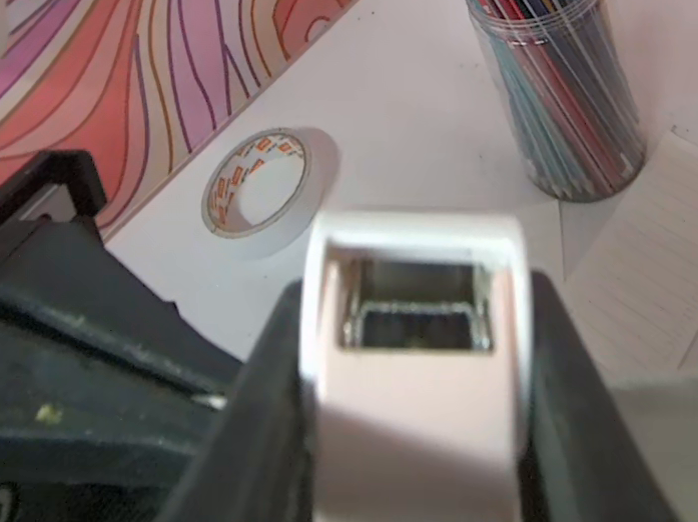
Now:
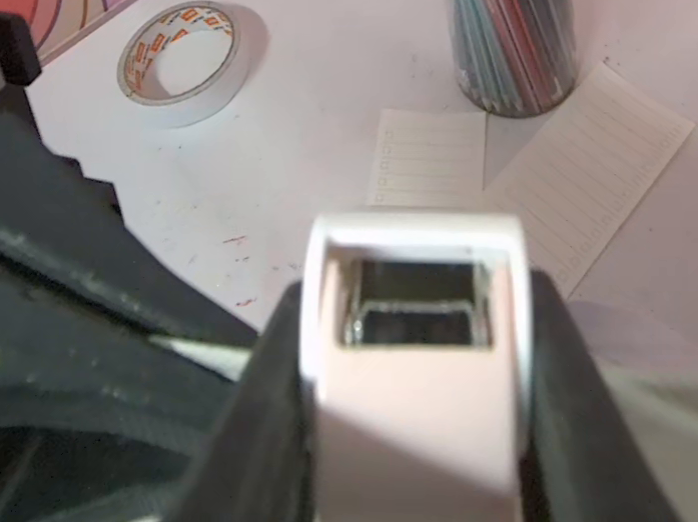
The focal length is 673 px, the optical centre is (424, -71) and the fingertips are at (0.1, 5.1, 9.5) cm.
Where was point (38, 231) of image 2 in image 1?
[96, 314]
